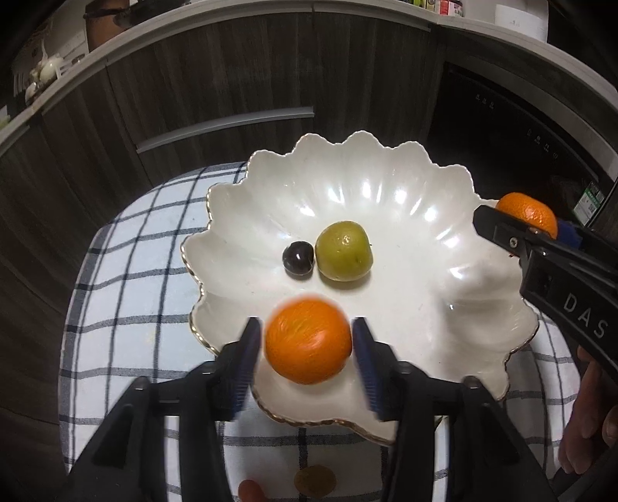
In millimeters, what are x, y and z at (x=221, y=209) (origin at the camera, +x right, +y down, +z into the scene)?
(-72, -46, 192)

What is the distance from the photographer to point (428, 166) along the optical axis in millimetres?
224

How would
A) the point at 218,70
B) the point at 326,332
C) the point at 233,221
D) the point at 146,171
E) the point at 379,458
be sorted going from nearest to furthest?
the point at 326,332 < the point at 379,458 < the point at 233,221 < the point at 218,70 < the point at 146,171

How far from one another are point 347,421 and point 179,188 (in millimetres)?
339

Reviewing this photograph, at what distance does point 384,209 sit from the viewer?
9.83 inches

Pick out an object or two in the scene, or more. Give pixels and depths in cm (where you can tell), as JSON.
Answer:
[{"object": "checked cloth", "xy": [128, 270], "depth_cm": 21.6}, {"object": "green fruit", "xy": [344, 250], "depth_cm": 17.0}, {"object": "brownish small fruit", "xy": [315, 481]}, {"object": "white scalloped bowl", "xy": [410, 182], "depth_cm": 23.8}, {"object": "dark cherry", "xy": [297, 258], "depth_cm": 19.2}, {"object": "small mandarin", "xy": [308, 340], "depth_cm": 8.9}]

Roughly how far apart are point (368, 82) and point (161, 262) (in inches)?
28.12

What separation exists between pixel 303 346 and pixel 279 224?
0.536ft

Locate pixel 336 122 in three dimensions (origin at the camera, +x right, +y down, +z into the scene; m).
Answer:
(0.096, -0.442, 0.652)

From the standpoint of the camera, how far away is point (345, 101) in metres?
0.593

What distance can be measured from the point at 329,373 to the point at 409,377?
34 mm

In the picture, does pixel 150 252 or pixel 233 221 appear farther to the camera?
pixel 150 252

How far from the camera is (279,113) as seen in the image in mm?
604

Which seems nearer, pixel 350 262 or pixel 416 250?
pixel 350 262

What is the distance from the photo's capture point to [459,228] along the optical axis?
0.208 metres

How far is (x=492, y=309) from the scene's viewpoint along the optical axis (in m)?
0.152

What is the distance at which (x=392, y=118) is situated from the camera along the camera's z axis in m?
0.652

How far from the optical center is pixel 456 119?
19.75 inches
